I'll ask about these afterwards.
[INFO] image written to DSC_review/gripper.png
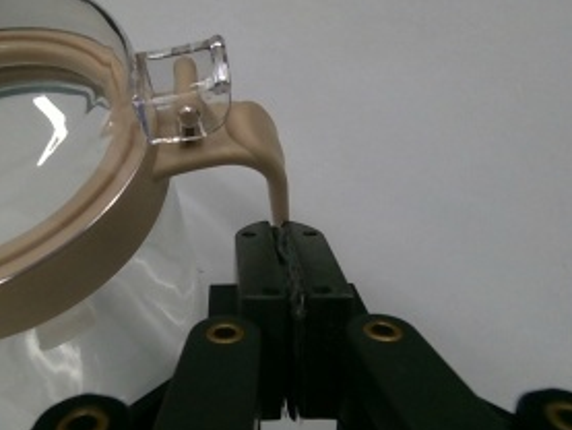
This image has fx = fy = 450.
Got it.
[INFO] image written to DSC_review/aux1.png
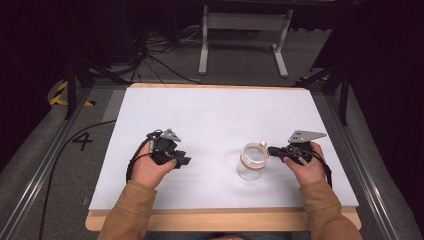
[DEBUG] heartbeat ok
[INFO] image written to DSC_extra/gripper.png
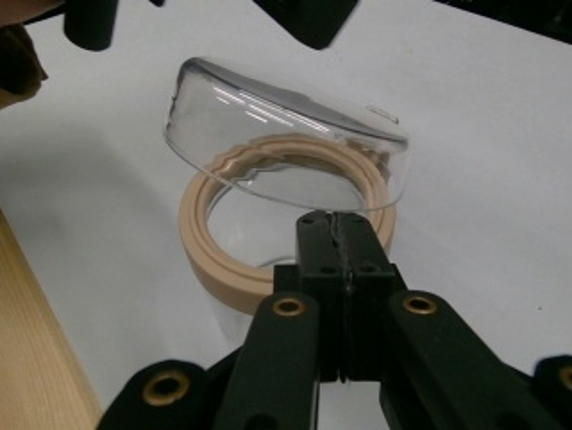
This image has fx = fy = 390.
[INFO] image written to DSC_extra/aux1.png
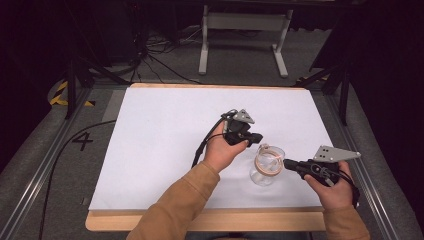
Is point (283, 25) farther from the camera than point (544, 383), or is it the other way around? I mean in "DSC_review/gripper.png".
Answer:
point (283, 25)
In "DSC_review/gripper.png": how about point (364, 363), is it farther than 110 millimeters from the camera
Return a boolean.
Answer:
False
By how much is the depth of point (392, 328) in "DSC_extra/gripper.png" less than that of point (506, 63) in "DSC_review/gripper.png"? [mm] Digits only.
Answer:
190
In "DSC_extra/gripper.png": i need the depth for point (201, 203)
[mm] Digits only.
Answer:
136
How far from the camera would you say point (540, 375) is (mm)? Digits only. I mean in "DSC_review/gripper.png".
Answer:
157
